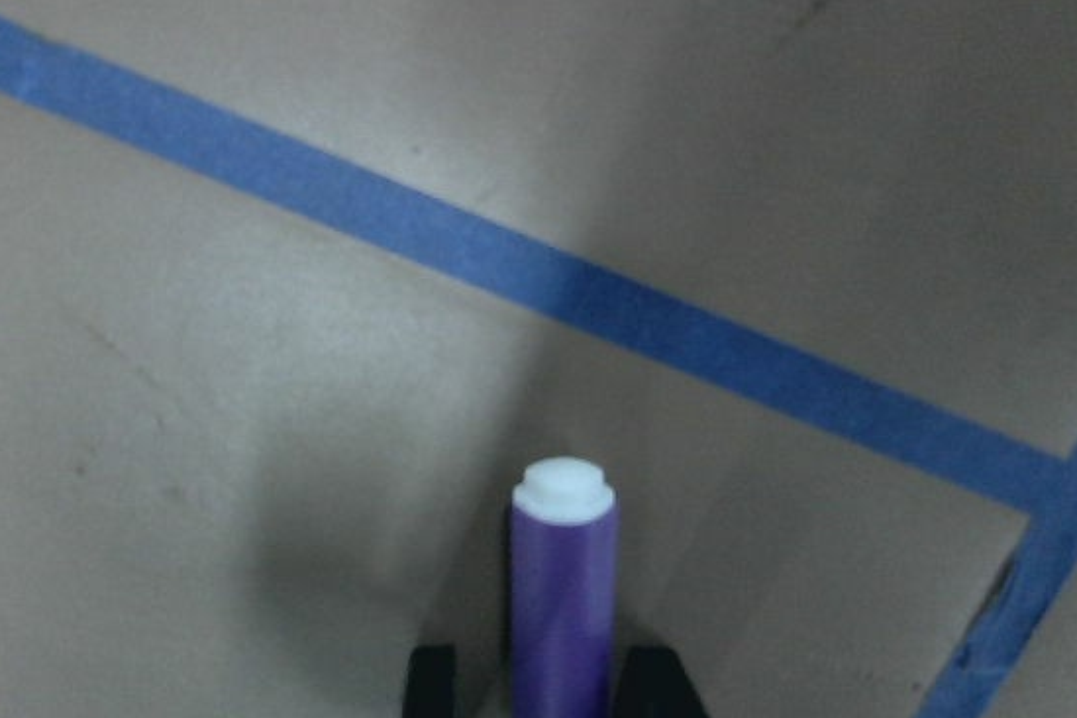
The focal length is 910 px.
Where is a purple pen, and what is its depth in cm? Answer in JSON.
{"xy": [564, 501], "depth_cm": 13.3}
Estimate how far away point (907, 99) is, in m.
0.13
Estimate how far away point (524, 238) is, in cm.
13.5
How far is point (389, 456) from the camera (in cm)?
14.4
